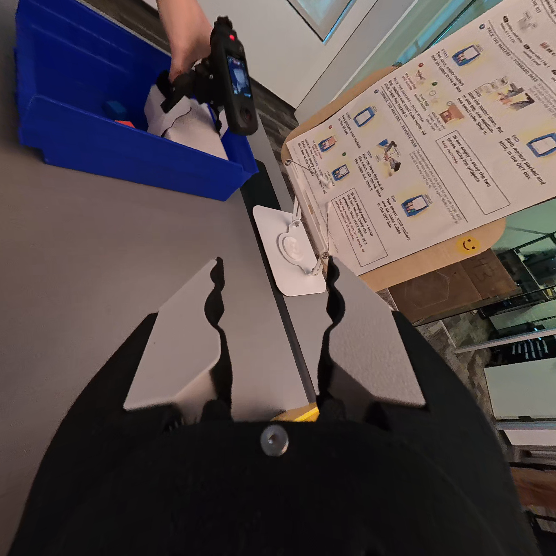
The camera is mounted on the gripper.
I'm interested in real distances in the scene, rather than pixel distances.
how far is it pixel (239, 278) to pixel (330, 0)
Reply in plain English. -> About 347.0 cm apart.
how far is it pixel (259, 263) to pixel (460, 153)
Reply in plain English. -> About 35.1 cm apart.
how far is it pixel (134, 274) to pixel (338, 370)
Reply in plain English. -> About 32.0 cm apart.
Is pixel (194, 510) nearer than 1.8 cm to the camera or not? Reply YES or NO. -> NO
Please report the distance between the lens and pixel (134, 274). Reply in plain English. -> Looks like 31.0 cm.
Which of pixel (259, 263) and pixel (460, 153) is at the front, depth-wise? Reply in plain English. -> Pixel (460, 153), I think.
